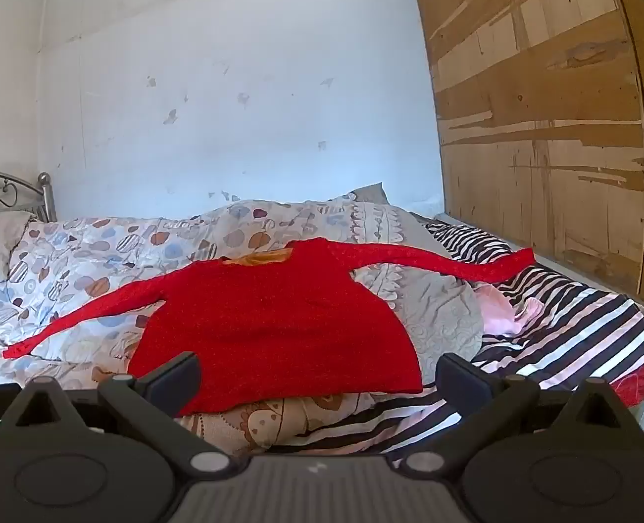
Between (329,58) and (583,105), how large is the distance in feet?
4.567

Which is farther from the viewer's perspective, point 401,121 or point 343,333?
point 401,121

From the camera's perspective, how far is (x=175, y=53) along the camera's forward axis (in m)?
1.692

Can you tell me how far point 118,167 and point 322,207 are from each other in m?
1.391

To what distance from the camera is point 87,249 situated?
96.8 cm

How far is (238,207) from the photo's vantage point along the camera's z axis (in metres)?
1.131

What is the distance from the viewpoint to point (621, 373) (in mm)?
355

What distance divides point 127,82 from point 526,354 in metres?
2.223

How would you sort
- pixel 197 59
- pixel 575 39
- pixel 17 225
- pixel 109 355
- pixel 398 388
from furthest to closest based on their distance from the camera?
pixel 197 59, pixel 17 225, pixel 575 39, pixel 109 355, pixel 398 388

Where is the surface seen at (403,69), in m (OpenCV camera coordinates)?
(0.435, -1.025, 1.734)

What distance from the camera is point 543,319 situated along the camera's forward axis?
1.605 feet

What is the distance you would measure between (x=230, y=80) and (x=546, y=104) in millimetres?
1534

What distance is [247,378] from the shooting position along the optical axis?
0.392 m

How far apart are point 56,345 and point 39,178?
1866 mm

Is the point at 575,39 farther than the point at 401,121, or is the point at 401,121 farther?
the point at 401,121

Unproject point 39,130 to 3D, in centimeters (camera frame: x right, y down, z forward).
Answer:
(-183.1, -85.8, 175.1)

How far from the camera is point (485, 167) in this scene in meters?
1.330

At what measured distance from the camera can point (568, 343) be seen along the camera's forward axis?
42.0 centimetres

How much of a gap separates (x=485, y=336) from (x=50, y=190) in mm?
2430

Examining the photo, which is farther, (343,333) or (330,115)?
(330,115)

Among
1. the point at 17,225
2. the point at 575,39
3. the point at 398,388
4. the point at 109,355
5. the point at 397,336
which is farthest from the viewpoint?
the point at 17,225

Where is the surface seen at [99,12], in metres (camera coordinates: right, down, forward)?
(-1.386, -1.572, 1.586)

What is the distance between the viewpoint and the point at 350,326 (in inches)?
17.92
